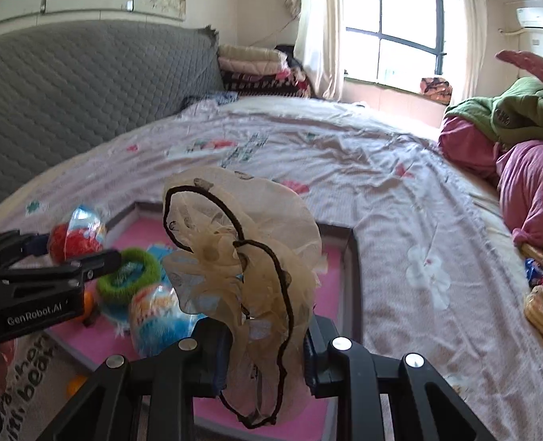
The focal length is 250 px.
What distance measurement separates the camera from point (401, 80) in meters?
2.590

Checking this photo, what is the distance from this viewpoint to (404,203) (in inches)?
14.92

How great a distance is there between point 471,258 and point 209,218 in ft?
1.166

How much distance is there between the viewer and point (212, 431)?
9.6 cm

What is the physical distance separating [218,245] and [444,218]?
0.407m

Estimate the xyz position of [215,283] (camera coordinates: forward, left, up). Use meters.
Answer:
(0.090, 0.021, -0.024)

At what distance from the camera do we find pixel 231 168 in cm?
47.2

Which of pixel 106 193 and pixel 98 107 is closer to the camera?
pixel 106 193

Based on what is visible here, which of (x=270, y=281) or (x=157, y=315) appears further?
(x=157, y=315)

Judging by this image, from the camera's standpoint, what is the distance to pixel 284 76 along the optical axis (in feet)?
5.352

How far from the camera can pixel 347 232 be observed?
0.266 m

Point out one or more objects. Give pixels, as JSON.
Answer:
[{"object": "green hair ring", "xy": [128, 272]}]

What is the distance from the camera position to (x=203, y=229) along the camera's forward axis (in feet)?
0.289

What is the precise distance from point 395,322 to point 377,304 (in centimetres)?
2.6

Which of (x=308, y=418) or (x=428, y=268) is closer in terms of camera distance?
(x=308, y=418)

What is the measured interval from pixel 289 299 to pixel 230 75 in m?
1.967

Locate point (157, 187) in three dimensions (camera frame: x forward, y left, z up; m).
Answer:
(0.406, 0.206, 0.062)

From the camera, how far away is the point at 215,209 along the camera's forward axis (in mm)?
91
